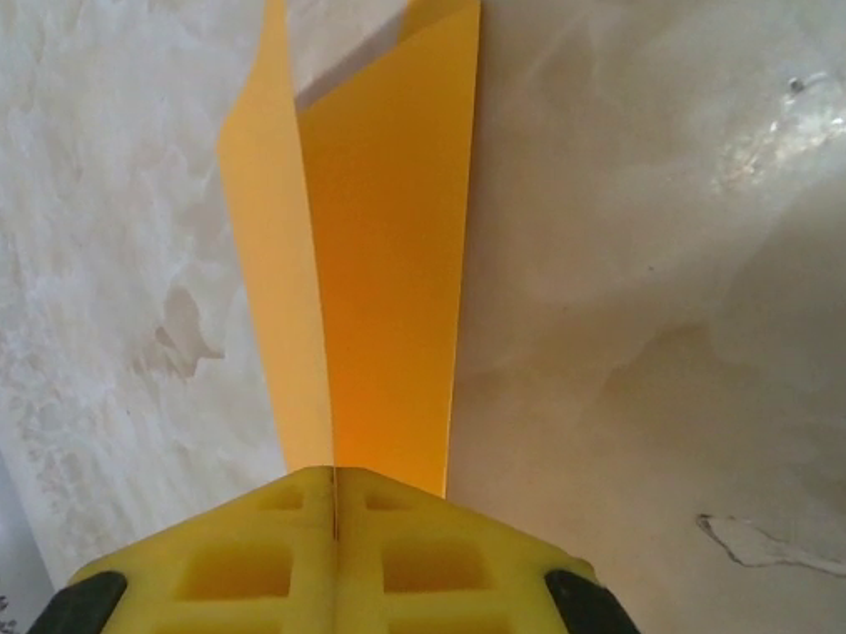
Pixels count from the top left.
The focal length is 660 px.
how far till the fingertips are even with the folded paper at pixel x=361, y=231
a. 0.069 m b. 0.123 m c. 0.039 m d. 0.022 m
c.
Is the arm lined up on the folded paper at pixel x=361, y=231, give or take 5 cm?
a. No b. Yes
b.
